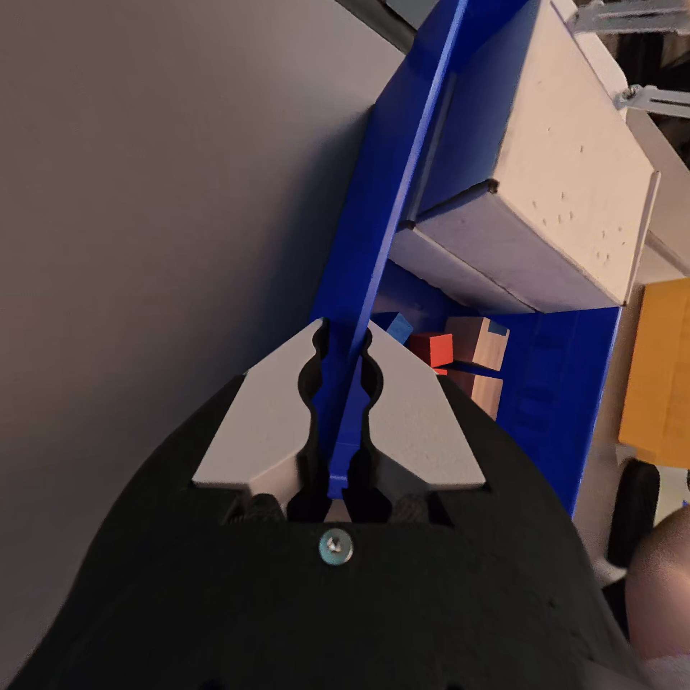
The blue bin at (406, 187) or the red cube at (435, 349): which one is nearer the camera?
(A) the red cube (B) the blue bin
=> B
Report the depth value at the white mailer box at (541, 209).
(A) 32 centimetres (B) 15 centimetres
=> B
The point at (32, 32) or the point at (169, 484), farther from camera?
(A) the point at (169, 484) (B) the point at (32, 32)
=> B
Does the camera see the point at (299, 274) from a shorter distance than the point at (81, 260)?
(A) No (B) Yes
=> A
